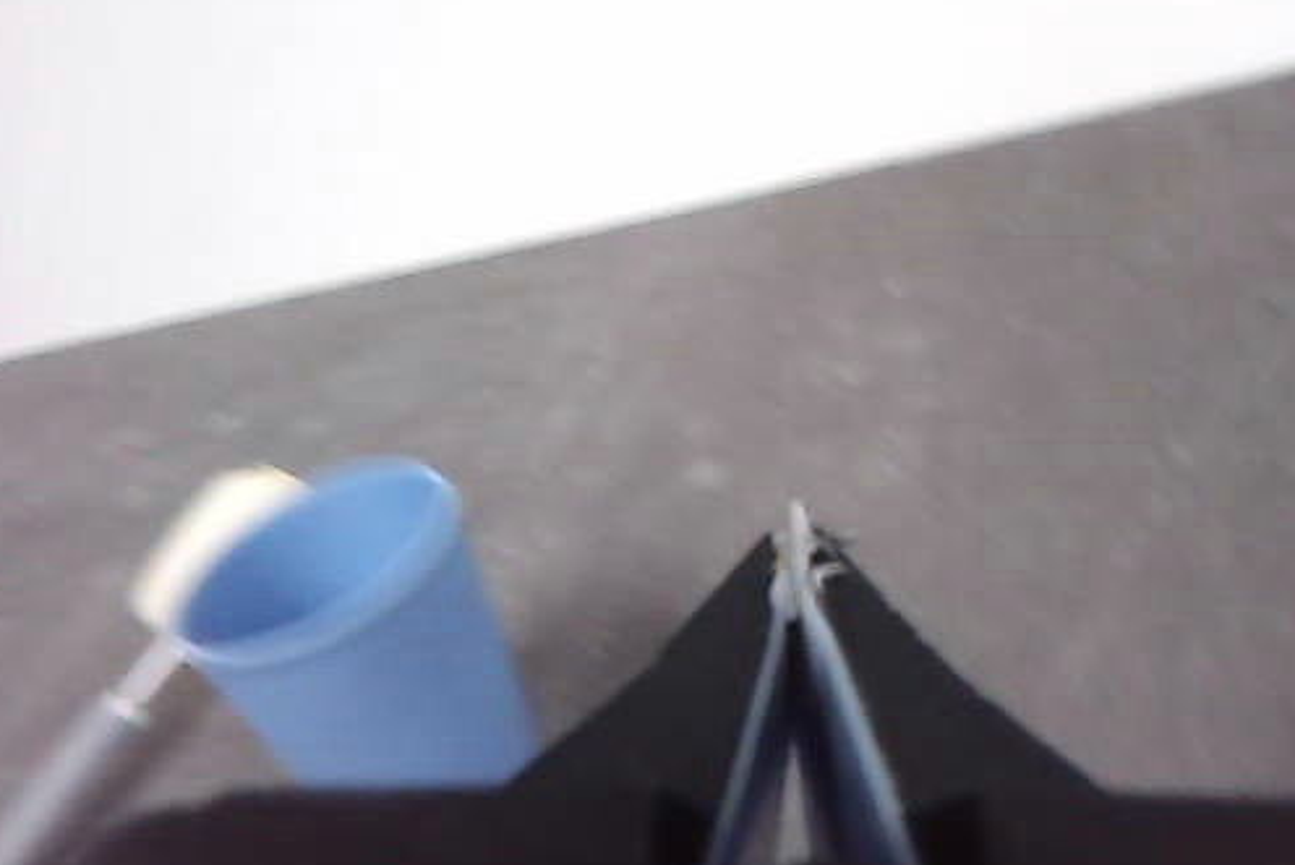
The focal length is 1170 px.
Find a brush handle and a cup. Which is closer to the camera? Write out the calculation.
Brush handle: at (116, 733), depth ≈ 43.8 cm
Cup: at (348, 633), depth ≈ 30.2 cm
Compare the depths: 30.2 < 43.8
Answer: cup
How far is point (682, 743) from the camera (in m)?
0.09
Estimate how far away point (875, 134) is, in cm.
77.5
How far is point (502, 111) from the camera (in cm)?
80.6
